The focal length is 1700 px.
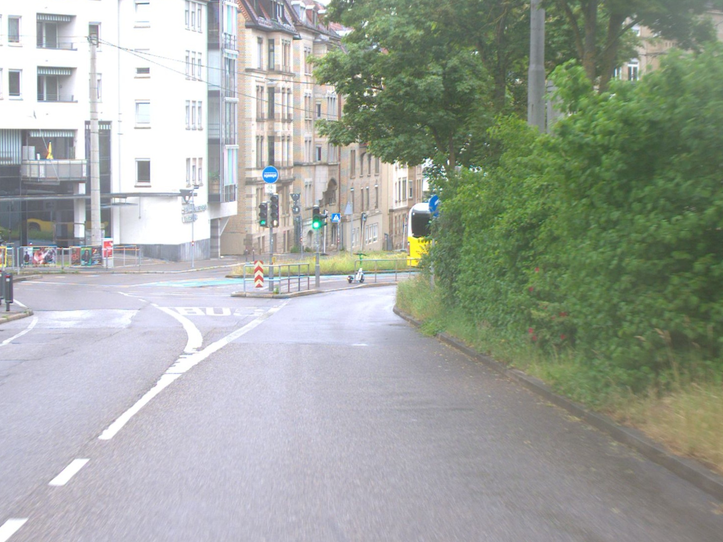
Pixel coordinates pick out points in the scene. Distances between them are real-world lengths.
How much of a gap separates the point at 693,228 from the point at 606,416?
2.12 meters

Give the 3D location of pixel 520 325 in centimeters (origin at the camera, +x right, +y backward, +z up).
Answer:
(222, -2380, -76)

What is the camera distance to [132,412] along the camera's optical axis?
56.2 feet

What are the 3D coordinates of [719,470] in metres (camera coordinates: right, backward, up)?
(2.43, -11.56, -1.35)

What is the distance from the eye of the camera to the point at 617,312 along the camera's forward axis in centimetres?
1534

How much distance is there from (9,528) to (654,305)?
6938mm

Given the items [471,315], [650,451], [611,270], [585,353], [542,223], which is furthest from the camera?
[471,315]

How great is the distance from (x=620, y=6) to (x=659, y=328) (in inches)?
286

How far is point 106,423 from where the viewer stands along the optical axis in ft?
52.1

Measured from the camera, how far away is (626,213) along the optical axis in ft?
51.7

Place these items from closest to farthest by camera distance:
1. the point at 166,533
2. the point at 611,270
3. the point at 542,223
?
the point at 166,533 < the point at 611,270 < the point at 542,223

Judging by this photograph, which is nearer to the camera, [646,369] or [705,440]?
[705,440]

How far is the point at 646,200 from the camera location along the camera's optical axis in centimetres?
1505

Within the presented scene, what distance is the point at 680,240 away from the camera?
14.4 meters

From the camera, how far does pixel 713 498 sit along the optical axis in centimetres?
1118

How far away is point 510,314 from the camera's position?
80.4 ft

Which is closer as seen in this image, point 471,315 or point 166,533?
point 166,533

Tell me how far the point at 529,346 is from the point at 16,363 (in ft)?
25.2

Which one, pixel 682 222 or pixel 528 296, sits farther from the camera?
pixel 528 296

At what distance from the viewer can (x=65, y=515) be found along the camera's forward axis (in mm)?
10317

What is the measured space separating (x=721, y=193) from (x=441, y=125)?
26989mm

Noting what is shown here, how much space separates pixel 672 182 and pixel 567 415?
2764 mm

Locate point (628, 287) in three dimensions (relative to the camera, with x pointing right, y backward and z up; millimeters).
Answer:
(2442, -15598, -155)
